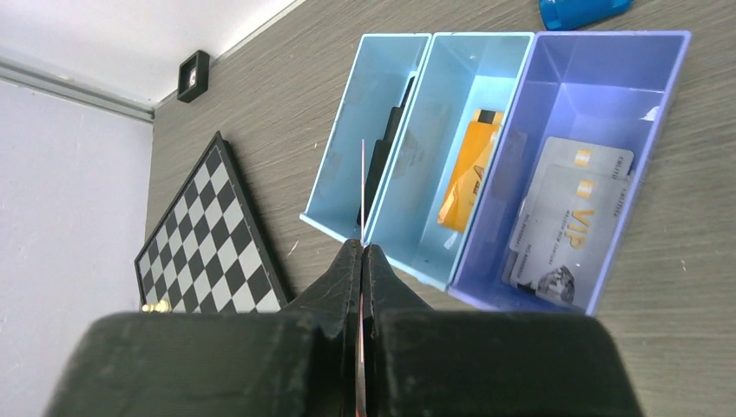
Roughly how far is the spot at (x=451, y=253) from the spot at (x=406, y=307) in the actual scene (centimetres)? A rough figure will do.
24
What is the depth value of the spot at (x=549, y=309) (centimetres)? A rough figure will do.
25
Tell me the distance between the camera and the spot at (x=451, y=253). [centimetres] A rough figure will do.
31
Which sits in front relative to the camera, the spot at (x=525, y=34) or the spot at (x=209, y=165)?
spot at (x=525, y=34)
Of the spot at (x=406, y=307) and the spot at (x=58, y=314), is the latter farther from the camera?
yes
Tell me the distance from the viewpoint to the spot at (x=693, y=237). [centimetres] A rough figure will do.
22
Straight-line distance, the spot at (x=209, y=165) to the spot at (x=693, y=237) (centimetres)? A rough figure will do.
55
How far is the spot at (x=525, y=34) to the spot at (x=58, y=314) (centimetres)? A rough figure will do.
80
